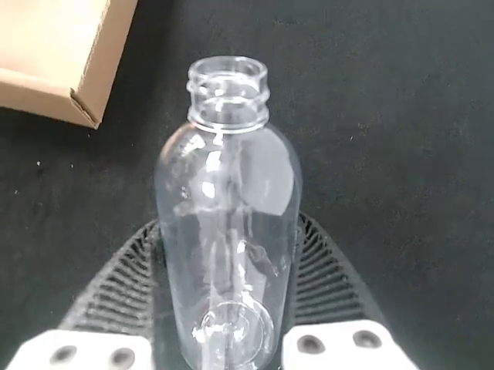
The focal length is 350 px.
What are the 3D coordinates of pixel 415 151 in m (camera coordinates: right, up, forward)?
(0.116, 0.019, 0.237)

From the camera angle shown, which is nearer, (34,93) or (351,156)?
(34,93)

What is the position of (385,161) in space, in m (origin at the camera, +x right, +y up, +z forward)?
(0.095, 0.013, 0.234)

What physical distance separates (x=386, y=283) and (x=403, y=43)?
167mm

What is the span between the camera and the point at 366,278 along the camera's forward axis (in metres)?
0.22

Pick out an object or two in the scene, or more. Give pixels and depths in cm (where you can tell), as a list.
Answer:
- box [55,55]: 23.4 cm
- bottle [229,216]

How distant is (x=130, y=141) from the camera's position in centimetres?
22.7

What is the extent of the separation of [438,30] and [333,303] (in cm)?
24.8

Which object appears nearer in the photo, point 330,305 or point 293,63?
point 330,305

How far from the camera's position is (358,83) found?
0.24 m

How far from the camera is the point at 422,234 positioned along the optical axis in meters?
0.23

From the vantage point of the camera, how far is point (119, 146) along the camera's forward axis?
227 mm

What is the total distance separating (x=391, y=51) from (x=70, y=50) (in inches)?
8.69

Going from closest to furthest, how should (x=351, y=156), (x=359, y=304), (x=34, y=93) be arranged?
(x=359, y=304)
(x=34, y=93)
(x=351, y=156)

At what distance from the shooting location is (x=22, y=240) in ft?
0.70

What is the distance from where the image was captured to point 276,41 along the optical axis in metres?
0.24

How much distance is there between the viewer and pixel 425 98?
24.4 centimetres
